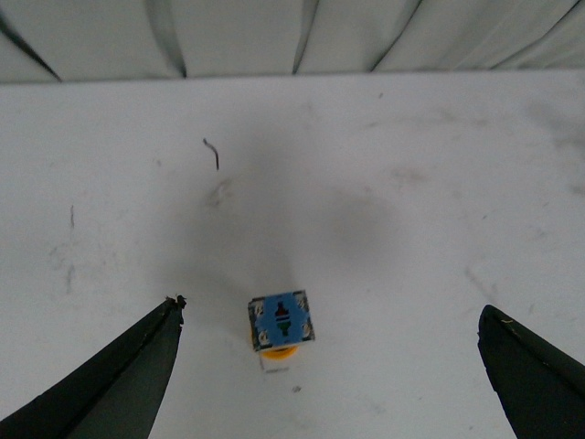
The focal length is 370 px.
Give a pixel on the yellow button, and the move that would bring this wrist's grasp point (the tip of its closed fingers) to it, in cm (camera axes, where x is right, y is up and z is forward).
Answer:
(282, 325), offset (-1.5, -3.6, 10.6)

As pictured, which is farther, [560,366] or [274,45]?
[274,45]

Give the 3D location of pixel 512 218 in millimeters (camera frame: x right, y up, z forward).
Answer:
(206, 6, 340)

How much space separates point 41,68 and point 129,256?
18.8 cm

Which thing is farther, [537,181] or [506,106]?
[506,106]

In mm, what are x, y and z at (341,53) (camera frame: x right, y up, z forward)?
(47, 164, 348)

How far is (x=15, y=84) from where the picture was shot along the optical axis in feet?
1.108

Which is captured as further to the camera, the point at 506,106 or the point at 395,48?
the point at 506,106

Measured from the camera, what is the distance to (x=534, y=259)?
32.6 centimetres

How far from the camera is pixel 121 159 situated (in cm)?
32.1

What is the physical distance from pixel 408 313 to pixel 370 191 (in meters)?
0.112

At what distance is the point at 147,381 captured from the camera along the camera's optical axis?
0.081 metres

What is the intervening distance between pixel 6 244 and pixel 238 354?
0.661 feet

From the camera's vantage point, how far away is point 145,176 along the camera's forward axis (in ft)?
1.041

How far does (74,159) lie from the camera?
31.7cm

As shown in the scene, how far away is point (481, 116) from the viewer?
384 mm

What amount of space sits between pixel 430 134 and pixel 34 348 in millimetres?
386

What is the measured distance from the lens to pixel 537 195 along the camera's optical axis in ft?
1.159
